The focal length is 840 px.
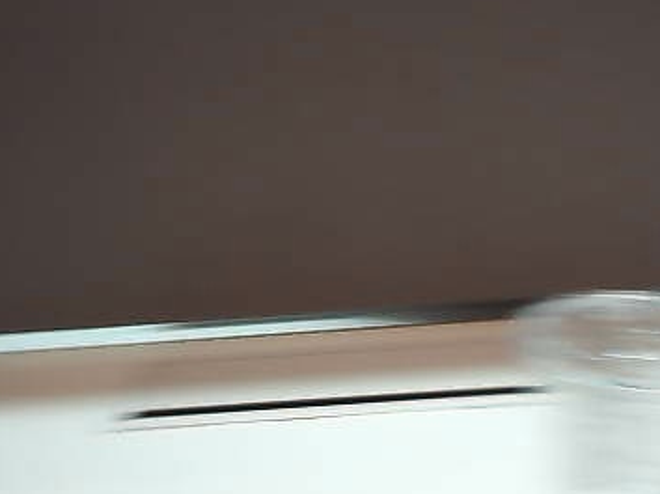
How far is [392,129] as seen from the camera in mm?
680

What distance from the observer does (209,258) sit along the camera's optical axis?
2.389 ft

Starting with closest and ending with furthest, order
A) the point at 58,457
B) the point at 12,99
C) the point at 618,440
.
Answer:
1. the point at 618,440
2. the point at 58,457
3. the point at 12,99

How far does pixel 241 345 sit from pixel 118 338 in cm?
11.5

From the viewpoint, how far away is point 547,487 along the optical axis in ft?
1.651

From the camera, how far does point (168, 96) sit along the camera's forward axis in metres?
0.677

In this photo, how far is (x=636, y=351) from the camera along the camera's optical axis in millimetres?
346

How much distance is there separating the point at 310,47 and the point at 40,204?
0.852ft

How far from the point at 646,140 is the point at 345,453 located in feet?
1.149

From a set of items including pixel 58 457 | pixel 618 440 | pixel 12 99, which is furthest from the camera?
pixel 12 99

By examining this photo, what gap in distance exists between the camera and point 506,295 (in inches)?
28.71

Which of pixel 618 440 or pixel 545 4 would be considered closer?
pixel 618 440

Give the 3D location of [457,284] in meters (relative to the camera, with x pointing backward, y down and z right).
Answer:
(-0.728, 0.032, 0.111)

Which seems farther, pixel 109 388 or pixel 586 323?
pixel 109 388

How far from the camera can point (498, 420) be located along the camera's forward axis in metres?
0.588

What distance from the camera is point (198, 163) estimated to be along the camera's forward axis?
0.697 metres

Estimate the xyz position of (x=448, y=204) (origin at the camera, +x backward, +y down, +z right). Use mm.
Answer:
(-701, -36, 99)

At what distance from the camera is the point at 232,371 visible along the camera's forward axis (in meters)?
0.710

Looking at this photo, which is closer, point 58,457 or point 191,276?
point 58,457

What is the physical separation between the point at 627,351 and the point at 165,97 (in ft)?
1.466

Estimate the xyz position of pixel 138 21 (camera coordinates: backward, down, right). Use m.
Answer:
(-0.657, -0.170, -0.144)

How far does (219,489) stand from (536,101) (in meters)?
0.380

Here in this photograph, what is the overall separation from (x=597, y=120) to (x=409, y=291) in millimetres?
210
